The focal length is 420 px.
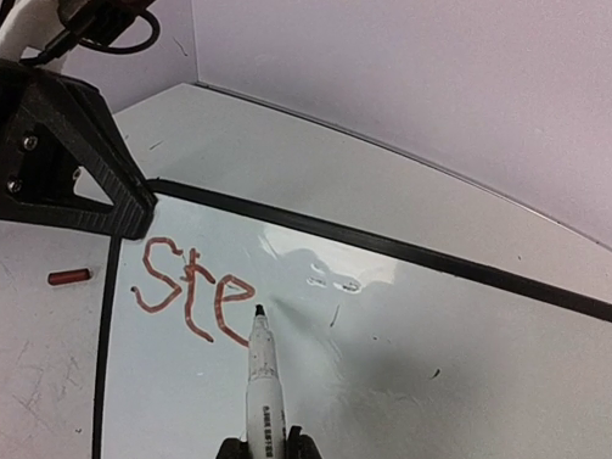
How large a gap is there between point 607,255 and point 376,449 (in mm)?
471

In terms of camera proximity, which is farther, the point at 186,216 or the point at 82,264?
the point at 82,264

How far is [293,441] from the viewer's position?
0.083 m

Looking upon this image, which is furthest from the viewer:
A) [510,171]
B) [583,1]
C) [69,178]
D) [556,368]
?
[510,171]

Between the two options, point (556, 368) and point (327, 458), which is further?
point (327, 458)

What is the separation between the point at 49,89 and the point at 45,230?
1.111ft

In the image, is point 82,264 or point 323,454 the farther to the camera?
point 82,264

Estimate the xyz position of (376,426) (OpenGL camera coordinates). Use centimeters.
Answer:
(2.7, -7.2, -14.1)

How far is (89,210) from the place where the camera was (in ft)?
0.504

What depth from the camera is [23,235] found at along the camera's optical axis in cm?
40.3

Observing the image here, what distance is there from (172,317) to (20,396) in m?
0.230

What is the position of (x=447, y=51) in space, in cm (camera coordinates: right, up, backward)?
(18.3, 22.6, -48.5)

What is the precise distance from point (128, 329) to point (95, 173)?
0.065 meters

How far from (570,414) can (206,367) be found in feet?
0.464

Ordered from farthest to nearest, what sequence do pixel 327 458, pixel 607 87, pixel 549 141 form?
pixel 549 141 → pixel 607 87 → pixel 327 458

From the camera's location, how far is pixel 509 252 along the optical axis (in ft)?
1.419

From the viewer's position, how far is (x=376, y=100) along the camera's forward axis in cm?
59.1

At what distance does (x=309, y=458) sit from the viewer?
0.077 m

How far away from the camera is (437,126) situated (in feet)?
1.819

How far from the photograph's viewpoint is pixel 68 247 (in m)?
0.393

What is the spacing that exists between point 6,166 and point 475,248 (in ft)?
1.408

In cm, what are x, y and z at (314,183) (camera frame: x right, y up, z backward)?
(1.1, 5.6, -50.8)

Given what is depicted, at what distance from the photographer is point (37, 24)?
0.455 ft
